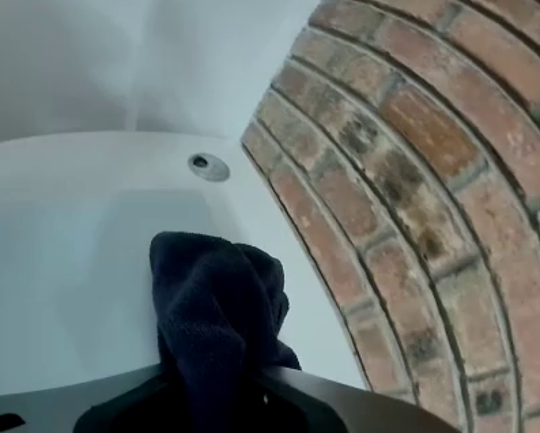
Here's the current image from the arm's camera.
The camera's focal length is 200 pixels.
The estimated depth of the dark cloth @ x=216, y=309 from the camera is 88 mm.
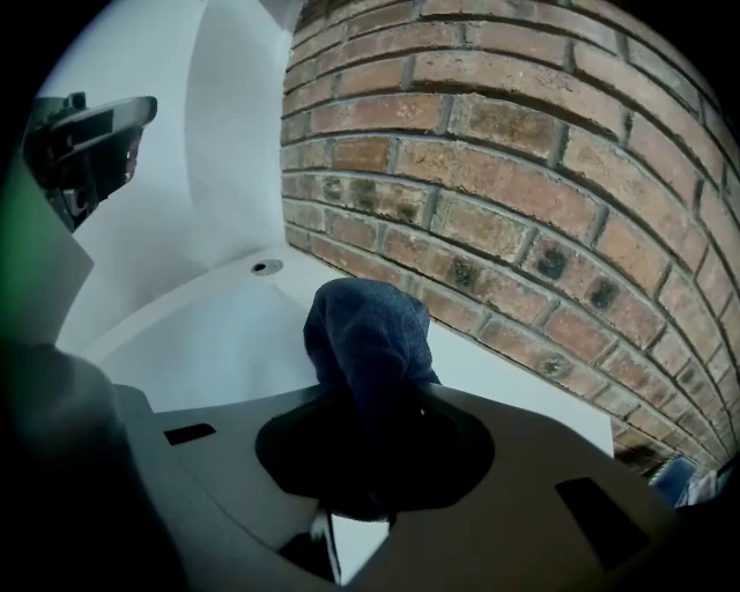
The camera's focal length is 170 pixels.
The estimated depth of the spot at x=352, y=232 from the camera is 285 mm.
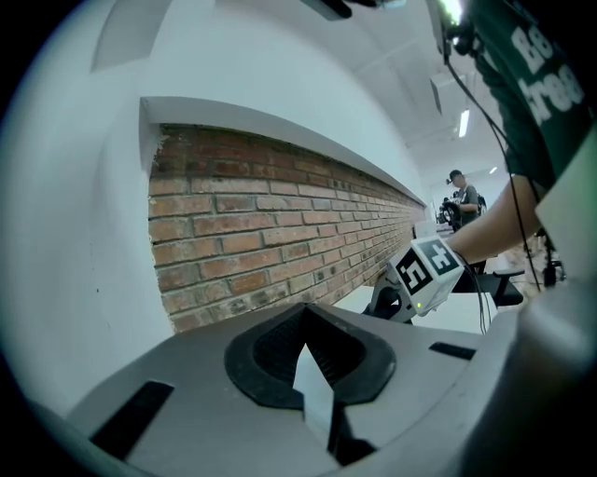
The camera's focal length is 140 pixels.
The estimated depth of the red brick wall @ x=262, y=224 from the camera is 431 mm.
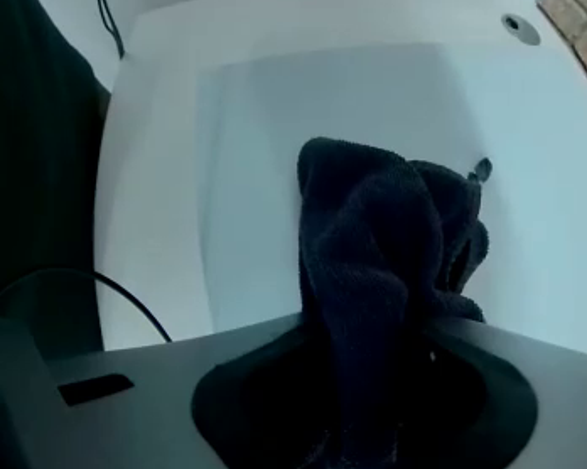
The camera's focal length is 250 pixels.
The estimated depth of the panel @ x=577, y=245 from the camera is 146 mm.
